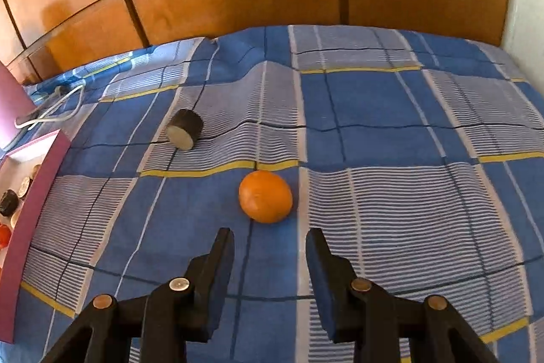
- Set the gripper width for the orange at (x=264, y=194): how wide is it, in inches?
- about 1.5 inches
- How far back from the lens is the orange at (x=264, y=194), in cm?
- about 17.6 centimetres
